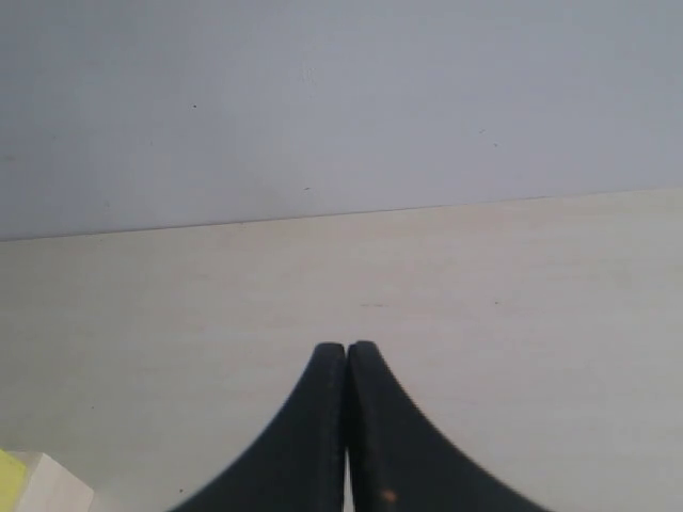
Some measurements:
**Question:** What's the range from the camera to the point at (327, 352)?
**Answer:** approx. 110 millimetres

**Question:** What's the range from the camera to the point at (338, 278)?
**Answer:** approx. 571 millimetres

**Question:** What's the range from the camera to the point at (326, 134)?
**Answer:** approx. 563 millimetres

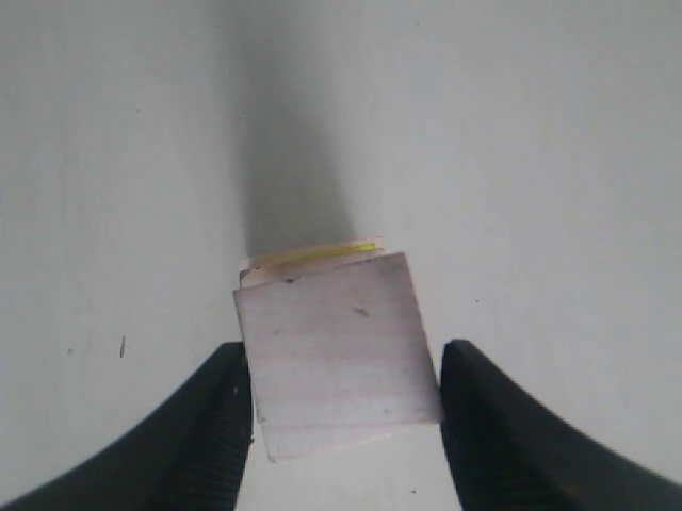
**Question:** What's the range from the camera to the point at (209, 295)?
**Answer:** approx. 360 millimetres

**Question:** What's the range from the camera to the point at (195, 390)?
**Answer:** approx. 94 millimetres

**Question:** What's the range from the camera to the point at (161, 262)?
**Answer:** approx. 363 millimetres

